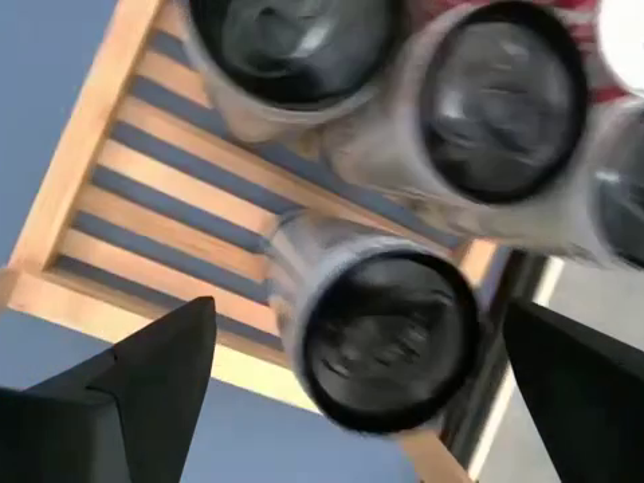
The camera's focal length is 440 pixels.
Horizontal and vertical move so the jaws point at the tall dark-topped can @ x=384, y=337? 0.6 centimetres to the right, 0.9 centimetres down
